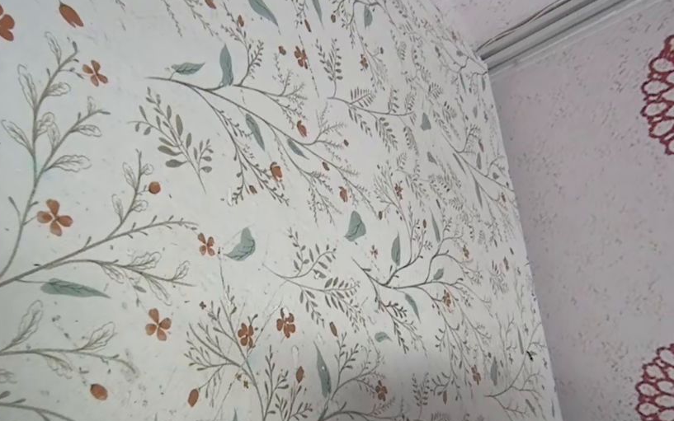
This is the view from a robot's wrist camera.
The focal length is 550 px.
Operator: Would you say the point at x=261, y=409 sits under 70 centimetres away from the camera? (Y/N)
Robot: Y
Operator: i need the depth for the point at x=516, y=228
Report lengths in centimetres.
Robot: Around 78.1 centimetres
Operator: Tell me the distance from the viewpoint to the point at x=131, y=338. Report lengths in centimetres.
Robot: Around 23.0 centimetres
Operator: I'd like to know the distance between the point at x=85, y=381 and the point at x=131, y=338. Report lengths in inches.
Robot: Around 1.1 inches
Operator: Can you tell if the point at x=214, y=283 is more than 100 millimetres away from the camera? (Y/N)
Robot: Y
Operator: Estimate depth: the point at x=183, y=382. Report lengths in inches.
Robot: Around 9.6 inches
